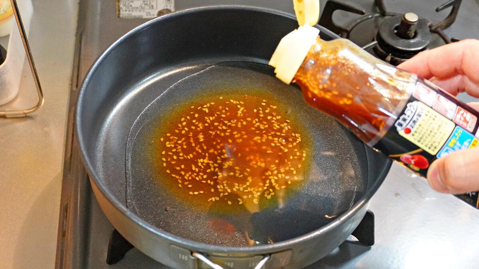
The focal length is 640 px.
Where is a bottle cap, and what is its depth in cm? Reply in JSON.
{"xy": [292, 52], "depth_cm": 45.3}
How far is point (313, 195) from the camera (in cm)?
54.5
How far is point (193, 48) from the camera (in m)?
0.638
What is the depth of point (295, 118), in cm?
60.3
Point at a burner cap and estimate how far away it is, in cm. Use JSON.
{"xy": [402, 38], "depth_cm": 61.7}
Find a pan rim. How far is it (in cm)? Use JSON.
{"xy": [175, 237], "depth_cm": 44.1}
